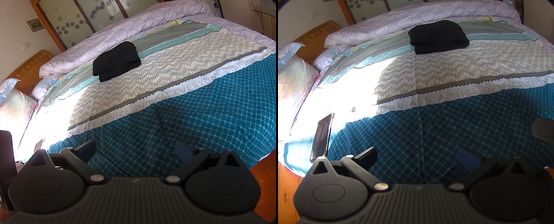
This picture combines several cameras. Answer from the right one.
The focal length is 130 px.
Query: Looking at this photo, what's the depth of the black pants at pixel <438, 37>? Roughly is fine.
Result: approximately 40 cm
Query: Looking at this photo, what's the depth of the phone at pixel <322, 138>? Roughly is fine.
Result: approximately 28 cm
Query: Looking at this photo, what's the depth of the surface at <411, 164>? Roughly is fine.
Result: approximately 19 cm
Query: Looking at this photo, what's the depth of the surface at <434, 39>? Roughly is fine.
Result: approximately 41 cm
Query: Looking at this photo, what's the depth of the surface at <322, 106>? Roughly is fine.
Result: approximately 41 cm
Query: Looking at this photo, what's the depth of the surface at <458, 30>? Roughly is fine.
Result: approximately 39 cm
